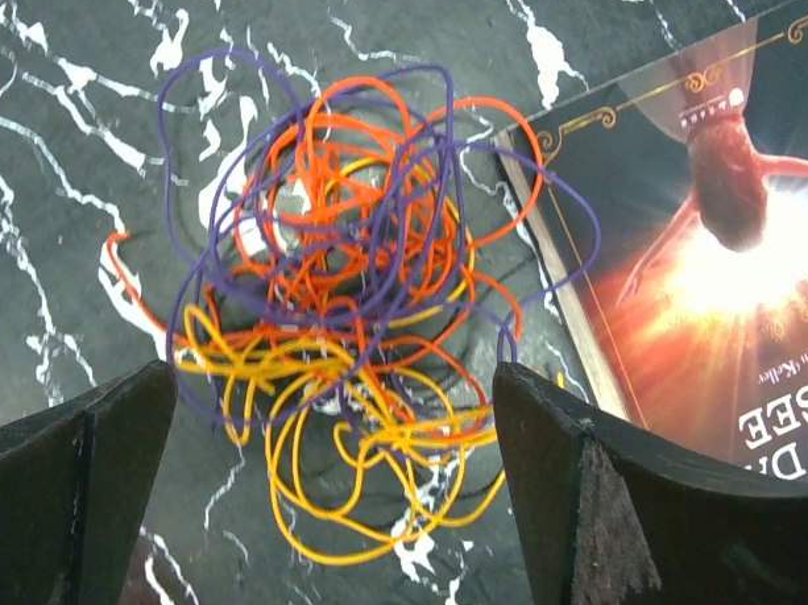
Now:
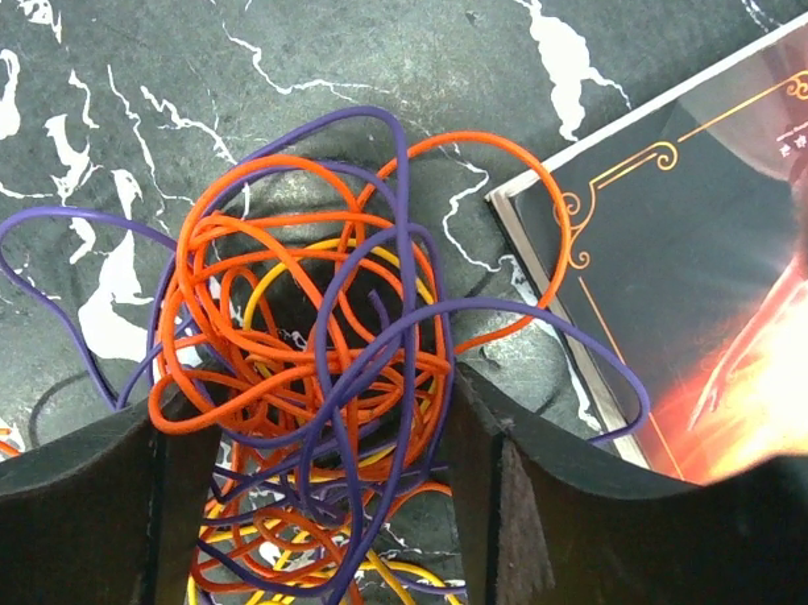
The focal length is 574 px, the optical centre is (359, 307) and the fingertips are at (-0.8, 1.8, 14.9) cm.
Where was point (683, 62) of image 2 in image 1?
[623, 65]
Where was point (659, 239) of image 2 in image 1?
[602, 171]
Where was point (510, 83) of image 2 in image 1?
[511, 68]
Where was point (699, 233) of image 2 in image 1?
[628, 171]
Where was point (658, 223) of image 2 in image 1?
[602, 161]
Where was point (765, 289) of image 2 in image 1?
[670, 214]
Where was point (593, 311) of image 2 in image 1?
[557, 213]
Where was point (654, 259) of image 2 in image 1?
[599, 184]
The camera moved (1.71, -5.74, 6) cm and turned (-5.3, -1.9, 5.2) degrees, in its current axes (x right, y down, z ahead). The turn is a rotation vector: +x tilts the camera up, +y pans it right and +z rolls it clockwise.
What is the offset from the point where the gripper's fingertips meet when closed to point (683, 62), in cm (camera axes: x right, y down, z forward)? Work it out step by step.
Match in image 1: (623, 65)
Lens distortion: small
Without the rotation = (623, 65) rotated by (5.3, 1.9, -5.2) degrees = (633, -31)
Parallax in y = -31 - 62 = -93 px
Pixels from centre = -31 - 307 = -338 px
Depth = (focal length * move down - pixels from centre * move ahead) / parallax = (574 * (-5.74) - (-338) * 6) / (-93) = (-3294.76 - (-2028)) / (-93) = -1266.76 / (-93) = 13.6 cm
Right of the camera: about 7.8 cm
Down from the camera: about -5.9 cm
Offset = (right, down, depth) - fingertips = (7.8, -5.9, 13.6) - (-0.8, 1.8, 14.9) = (8.6, -7.7, -1.3) cm
Between the fingers? no
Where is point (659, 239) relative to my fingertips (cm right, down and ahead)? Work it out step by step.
Match in image 1: (602, 171)
Lens distortion: small
Without the rotation = (602, 171) rotated by (5.3, 1.9, -5.2) degrees = (616, 87)
Parallax in y = 87 - 239 = -152 px
Pixels from centre = 87 - 307 = -220 px
Depth = (focal length * move down - pixels from centre * move ahead) / parallax = (574 * (-5.74) - (-220) * 6) / (-152) = (-3294.76 - (-1320)) / (-152) = -1974.76 / (-152) = 13.0 cm
Right of the camera = (x - centre x) * depth / focal length = (659 - 359) * 13.0 / 574 = 6.8 cm
Down from the camera = (y - centre y) * depth / focal length = (239 - 307) * 13.0 / 574 = -1.5 cm
Offset = (right, down, depth) - fingertips = (6.8, -1.5, 13.0) - (-0.8, 1.8, 14.9) = (7.6, -3.3, -1.9) cm
Between the fingers? no
